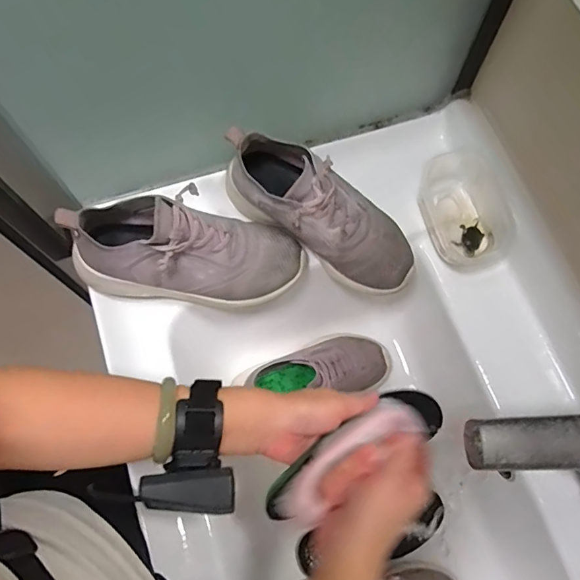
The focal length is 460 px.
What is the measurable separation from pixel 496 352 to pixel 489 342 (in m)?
0.01

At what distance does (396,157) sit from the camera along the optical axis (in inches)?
22.32

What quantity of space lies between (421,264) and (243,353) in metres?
0.25

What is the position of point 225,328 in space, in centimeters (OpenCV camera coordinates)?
(-7.8, 4.8, 55.8)

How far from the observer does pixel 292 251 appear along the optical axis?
49.2 cm

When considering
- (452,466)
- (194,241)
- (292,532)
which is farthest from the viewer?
(452,466)

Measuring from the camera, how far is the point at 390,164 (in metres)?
0.57

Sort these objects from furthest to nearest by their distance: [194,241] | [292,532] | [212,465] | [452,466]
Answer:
[452,466] → [292,532] → [194,241] → [212,465]

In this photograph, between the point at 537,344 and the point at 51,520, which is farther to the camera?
the point at 537,344

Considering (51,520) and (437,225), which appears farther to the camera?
(437,225)

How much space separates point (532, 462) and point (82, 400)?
0.31m

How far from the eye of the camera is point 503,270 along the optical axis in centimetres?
52.2

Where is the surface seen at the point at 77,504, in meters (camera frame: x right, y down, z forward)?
(-0.178, 0.180, 0.384)

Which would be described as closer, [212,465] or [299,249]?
[212,465]

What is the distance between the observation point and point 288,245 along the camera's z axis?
491mm

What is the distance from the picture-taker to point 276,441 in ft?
1.24

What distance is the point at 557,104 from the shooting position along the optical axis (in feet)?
1.66

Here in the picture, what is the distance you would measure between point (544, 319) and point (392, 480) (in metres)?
0.30

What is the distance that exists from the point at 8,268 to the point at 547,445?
871 millimetres

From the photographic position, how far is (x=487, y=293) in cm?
53.3

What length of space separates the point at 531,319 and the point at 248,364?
34.7 cm

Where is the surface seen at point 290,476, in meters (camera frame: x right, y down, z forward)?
(0.000, 0.164, 0.395)

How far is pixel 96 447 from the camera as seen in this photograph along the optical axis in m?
0.33
